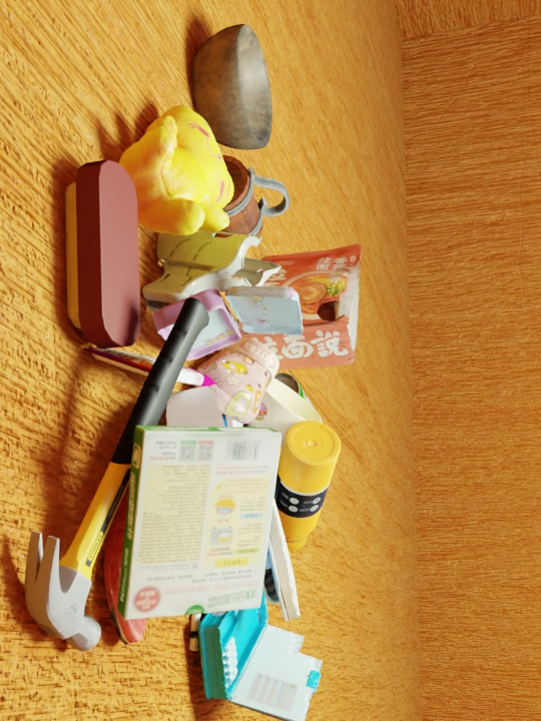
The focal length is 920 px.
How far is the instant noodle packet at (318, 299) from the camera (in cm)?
135.4
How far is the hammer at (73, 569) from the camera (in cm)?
80.3
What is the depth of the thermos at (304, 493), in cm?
129.6
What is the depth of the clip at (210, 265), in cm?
101.4
